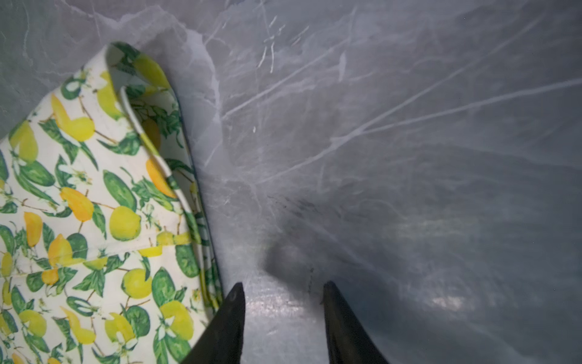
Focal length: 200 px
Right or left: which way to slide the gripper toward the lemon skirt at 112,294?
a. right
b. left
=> b.
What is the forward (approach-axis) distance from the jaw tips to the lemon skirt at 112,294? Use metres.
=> 0.030m
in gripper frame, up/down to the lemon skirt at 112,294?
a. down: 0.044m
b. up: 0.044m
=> a.
